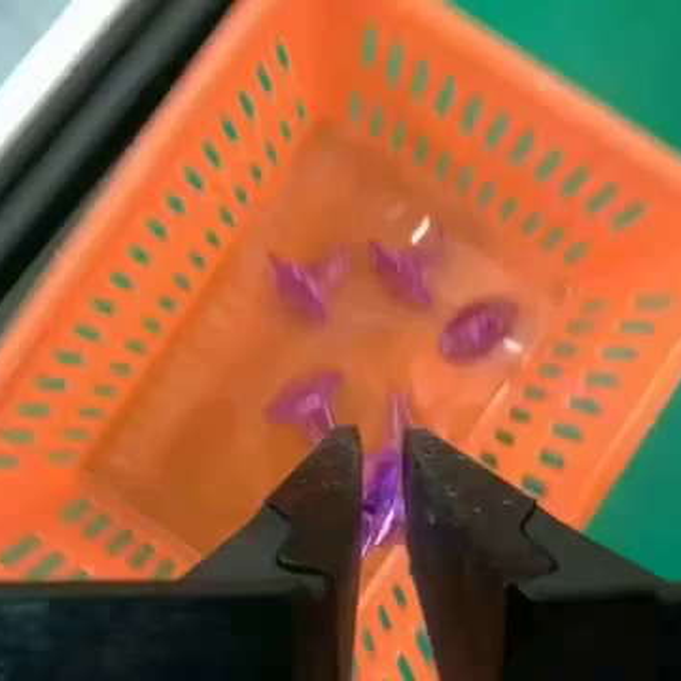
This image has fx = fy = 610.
right or left: gripper position relative to the orange basket at pixel column 663, row 190 in the photo?
A. right
B. left
Answer: B
In the wrist camera image, does the orange basket at pixel column 663, row 190 need to be moved right or left to be at the purple trinket at pixel column 377, row 487?
A. left
B. right
Answer: A
